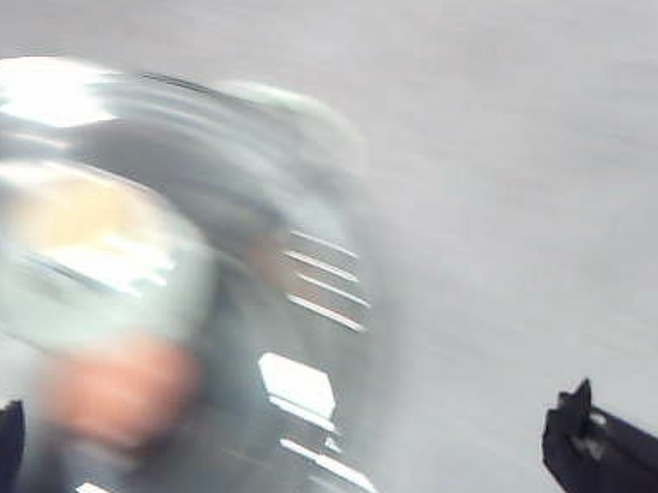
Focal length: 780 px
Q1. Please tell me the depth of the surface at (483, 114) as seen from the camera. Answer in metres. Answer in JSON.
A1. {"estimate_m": 0.613}

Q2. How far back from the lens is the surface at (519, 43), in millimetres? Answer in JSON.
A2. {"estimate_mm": 677}

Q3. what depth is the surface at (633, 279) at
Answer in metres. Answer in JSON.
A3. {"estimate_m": 0.562}

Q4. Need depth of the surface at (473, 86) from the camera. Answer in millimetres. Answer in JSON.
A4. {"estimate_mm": 625}

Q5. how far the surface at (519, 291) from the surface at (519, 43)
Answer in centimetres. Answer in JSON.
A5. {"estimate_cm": 25.2}

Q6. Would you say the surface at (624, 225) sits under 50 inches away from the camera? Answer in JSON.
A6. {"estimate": true}

